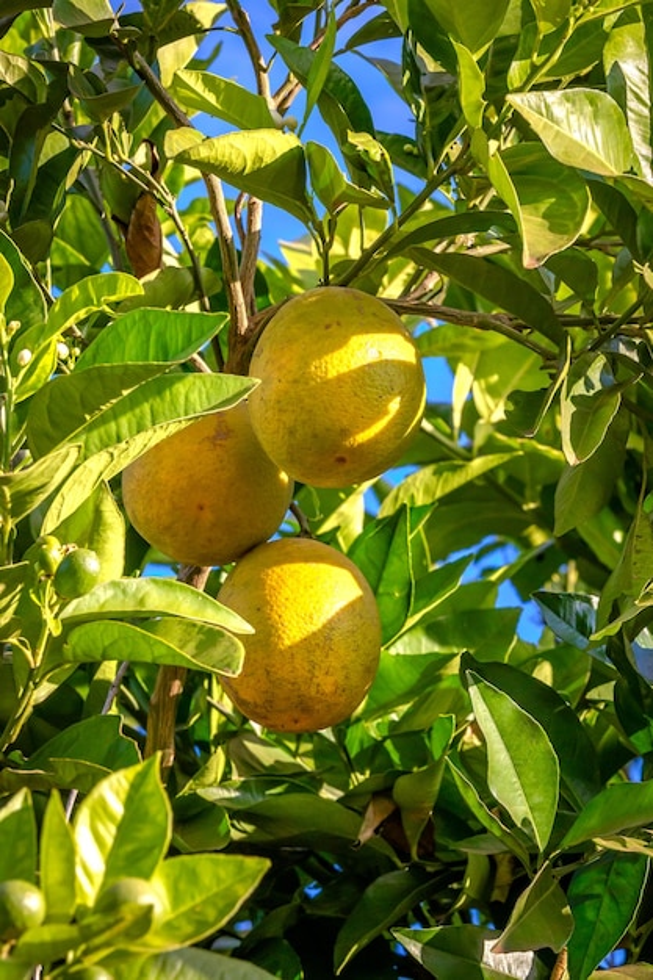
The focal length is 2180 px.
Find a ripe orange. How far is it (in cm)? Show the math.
Position in the image: (335, 387)
Opposite edges: (335, 486), (337, 287)
Apparent size = sqrt((337 - 335)**2 + (486 - 287)**2) = 199 px
Actual size ~ 8.5 cm
Distance from the camera = focal length * actual size / apparent size = 2180 * 8.5 / 199 = 93.1 cm
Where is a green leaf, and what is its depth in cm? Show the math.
Position in the image: (122, 404)
Opposite edges: (27, 420), (254, 382)
Apparent size = sqrt((254 - 27)**2 + (420 - 382)**2) = 230 px
Actual size ~ 8.5 cm
Distance from the camera = focal length * actual size / apparent size = 2180 * 8.5 / 230 = 80.6 cm
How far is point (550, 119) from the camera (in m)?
0.86
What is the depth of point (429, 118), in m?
0.98
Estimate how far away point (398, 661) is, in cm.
108.9
